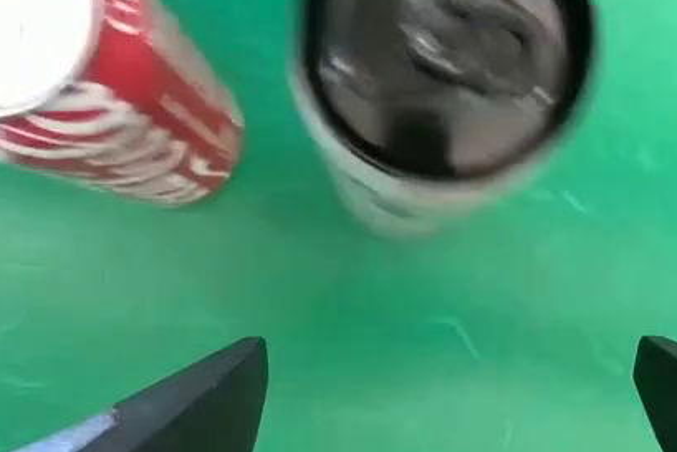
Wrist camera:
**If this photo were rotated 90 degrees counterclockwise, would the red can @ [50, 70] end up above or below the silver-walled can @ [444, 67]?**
below

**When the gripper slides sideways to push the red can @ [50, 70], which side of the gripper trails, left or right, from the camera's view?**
right

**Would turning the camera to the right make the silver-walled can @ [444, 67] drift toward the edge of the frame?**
no

